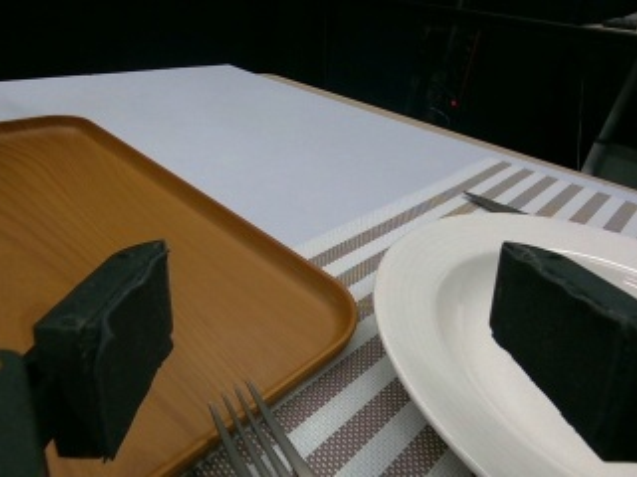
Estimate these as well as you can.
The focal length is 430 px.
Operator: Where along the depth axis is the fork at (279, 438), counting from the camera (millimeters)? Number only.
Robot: 154
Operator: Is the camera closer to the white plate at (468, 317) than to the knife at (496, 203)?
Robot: yes
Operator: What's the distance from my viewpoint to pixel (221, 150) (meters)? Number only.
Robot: 0.410
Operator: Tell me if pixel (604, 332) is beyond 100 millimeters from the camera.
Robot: no
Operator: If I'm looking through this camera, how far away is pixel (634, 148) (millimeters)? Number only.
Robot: 1529
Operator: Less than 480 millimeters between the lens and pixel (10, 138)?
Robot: yes
